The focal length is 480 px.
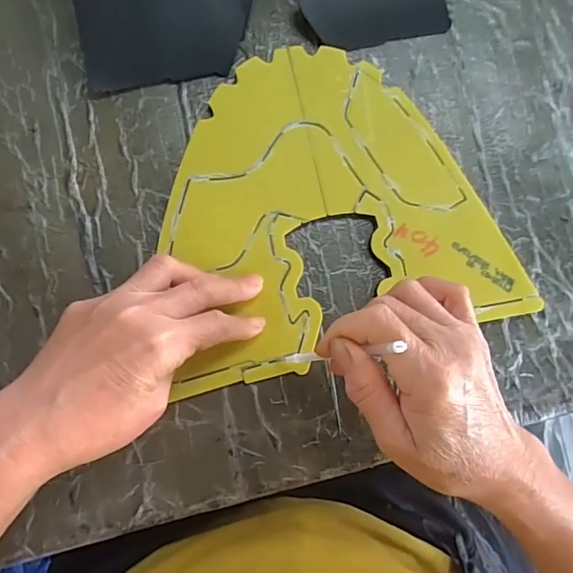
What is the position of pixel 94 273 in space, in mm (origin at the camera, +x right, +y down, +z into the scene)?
(-124, -9, 308)

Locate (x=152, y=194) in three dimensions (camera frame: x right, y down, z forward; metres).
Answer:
(-0.089, -0.061, 0.318)

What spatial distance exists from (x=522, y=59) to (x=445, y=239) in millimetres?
155

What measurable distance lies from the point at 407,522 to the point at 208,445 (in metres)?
0.178

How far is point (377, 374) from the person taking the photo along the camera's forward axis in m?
0.237

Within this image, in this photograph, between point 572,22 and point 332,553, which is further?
point 572,22

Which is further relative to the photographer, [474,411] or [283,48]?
[283,48]

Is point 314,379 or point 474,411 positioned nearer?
point 474,411

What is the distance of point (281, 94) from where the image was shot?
327 millimetres

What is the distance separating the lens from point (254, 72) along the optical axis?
0.326 m

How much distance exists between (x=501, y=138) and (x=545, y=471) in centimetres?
22.9

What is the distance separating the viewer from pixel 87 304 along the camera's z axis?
25.1 cm

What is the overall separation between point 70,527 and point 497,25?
1.486ft

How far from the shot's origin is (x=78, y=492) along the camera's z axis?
0.290 m

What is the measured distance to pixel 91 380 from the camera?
0.746 ft

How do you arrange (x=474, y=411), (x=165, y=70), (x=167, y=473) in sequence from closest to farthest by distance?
(x=474, y=411) → (x=167, y=473) → (x=165, y=70)

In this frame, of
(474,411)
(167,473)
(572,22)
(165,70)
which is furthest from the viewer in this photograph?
(572,22)

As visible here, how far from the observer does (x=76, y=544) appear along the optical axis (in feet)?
0.938

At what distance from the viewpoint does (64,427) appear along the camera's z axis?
0.220m

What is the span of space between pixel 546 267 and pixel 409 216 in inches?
4.23

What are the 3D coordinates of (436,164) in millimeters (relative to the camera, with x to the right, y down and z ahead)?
(106, -86, 336)

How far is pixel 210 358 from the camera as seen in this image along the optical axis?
30.8cm

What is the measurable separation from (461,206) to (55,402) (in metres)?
0.279
